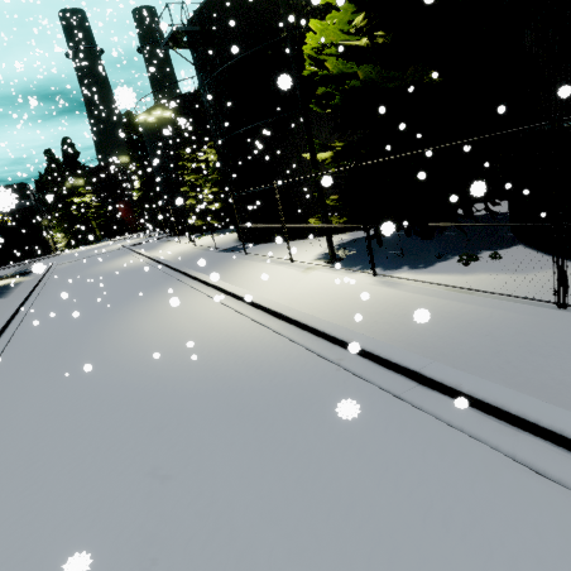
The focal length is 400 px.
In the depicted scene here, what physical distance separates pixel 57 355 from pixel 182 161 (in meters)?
27.3

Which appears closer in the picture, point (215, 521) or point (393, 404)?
point (215, 521)

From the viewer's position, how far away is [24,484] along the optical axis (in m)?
5.63

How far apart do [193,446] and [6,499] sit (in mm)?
2552

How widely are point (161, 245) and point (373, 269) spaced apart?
30.8 meters

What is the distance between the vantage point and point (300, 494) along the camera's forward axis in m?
4.27

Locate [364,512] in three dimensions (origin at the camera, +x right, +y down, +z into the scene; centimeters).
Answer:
(77, 222, 387)

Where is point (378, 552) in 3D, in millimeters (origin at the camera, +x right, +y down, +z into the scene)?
(807, 2325, 3422)

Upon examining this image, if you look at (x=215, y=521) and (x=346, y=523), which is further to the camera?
(x=215, y=521)

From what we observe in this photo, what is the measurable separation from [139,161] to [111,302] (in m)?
37.3

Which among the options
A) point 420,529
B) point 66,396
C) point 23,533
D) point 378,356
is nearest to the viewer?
point 420,529

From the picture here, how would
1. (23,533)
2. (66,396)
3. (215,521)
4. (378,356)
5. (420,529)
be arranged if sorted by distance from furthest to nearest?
(66,396), (378,356), (23,533), (215,521), (420,529)

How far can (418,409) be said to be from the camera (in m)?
5.23

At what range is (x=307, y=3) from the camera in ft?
58.2

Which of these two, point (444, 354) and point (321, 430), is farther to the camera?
point (444, 354)

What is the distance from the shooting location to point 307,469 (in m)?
4.62

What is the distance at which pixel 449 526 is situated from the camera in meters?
3.53

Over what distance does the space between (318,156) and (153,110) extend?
2043 cm

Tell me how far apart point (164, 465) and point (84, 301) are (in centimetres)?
1556

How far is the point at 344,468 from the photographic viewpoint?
178 inches

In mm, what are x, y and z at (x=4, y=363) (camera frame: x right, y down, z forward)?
(-8168, 2286, 11796)

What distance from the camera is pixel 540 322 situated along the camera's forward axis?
21.6 ft

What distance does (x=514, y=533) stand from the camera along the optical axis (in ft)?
10.9
